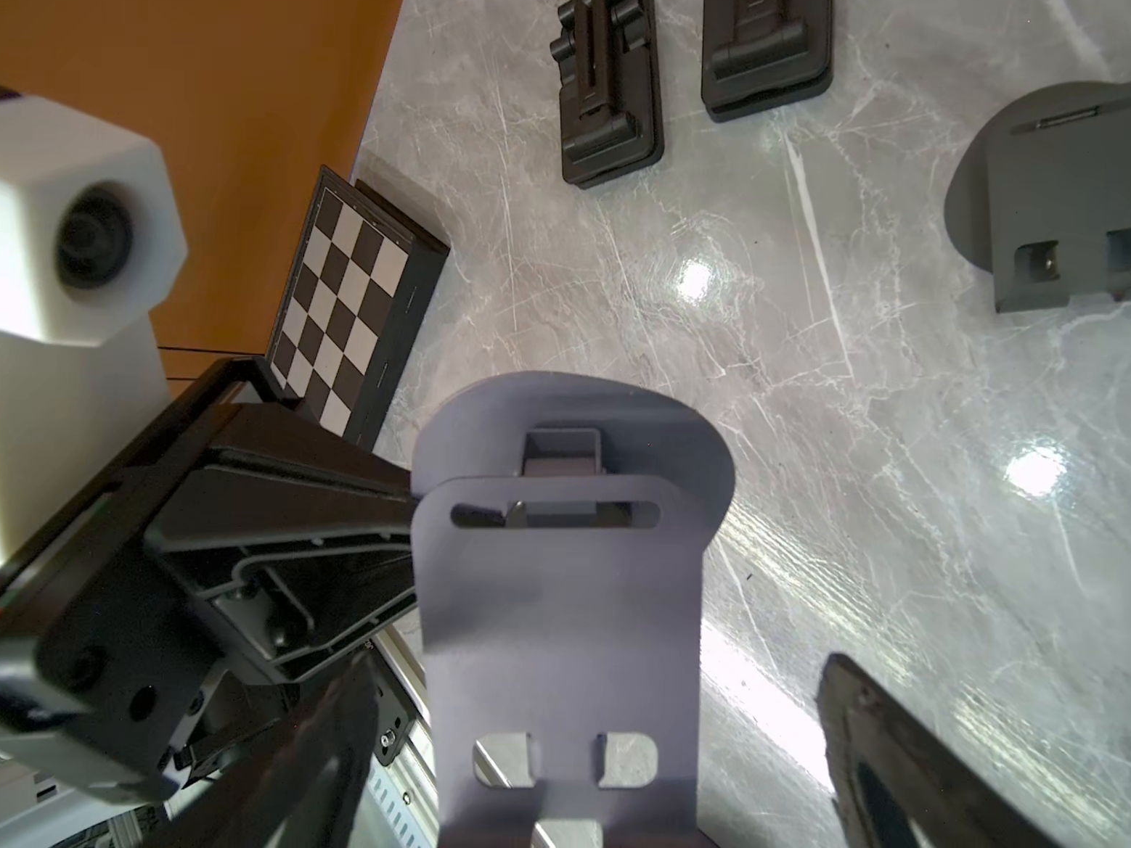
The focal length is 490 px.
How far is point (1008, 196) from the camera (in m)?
0.215
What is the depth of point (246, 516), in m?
0.115
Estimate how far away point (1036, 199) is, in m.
0.211
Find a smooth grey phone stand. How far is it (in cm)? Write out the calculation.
Position in the image: (1079, 175)
Endpoints: (1066, 83), (1086, 293)
Apparent size = √((1086 − 1066)² + (293 − 83)²) = 211 px
Actual size ≈ 9.0 cm
Depth = focal length × actual size ÷ apparent size = 490 × 9.0 ÷ 211 = 20.9 cm
